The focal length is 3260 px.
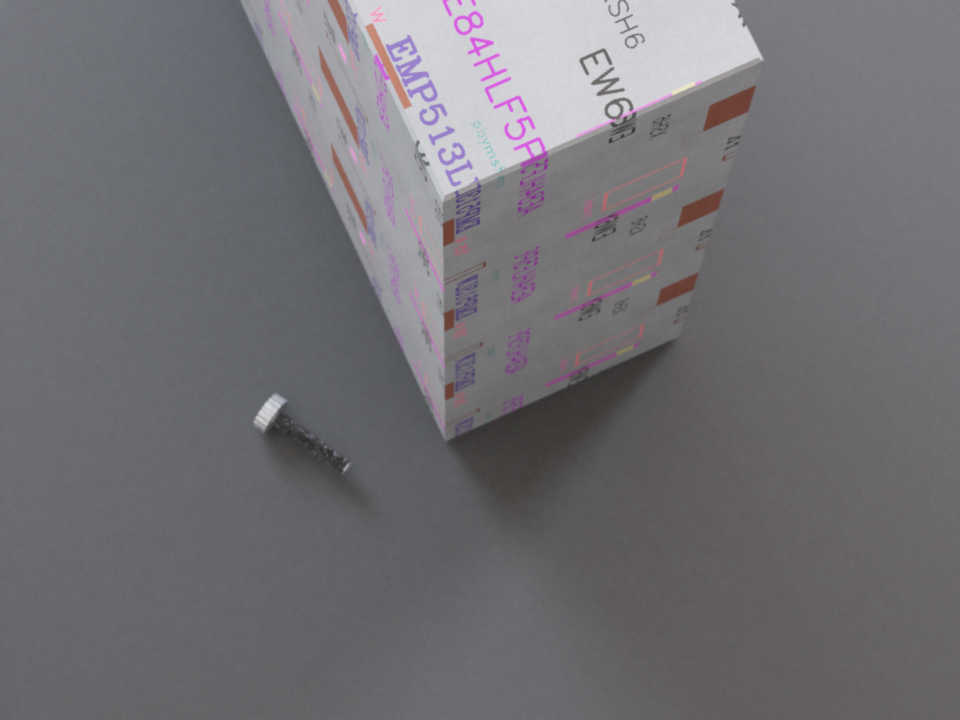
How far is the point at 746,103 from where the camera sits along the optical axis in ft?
1.984

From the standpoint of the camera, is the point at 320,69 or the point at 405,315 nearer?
the point at 320,69

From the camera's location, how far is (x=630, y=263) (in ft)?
2.271

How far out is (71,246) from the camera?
802 millimetres

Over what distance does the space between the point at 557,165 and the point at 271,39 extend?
204 mm

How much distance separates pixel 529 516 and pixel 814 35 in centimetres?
14.1

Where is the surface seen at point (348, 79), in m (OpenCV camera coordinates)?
(-0.026, -0.055, 0.641)

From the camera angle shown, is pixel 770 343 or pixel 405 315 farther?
pixel 770 343

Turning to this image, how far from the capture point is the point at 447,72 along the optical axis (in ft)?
1.899

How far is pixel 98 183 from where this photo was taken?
0.805 meters

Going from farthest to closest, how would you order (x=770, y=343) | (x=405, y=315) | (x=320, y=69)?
(x=770, y=343), (x=405, y=315), (x=320, y=69)

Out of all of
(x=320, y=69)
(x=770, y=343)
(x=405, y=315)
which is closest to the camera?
(x=320, y=69)

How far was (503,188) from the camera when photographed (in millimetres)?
584

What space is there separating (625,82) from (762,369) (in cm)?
22.8

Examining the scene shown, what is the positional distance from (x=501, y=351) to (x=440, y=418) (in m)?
0.060

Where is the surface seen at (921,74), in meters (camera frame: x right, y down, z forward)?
(0.110, -0.071, 0.813)

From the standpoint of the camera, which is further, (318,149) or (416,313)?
(318,149)

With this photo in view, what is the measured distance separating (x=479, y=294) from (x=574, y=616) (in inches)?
5.86

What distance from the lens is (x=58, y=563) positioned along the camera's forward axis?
78.5 cm

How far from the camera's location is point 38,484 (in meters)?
0.789

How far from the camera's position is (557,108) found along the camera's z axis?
57.8cm

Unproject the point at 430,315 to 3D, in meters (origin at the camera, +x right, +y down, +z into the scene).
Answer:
(-0.010, -0.009, 0.688)
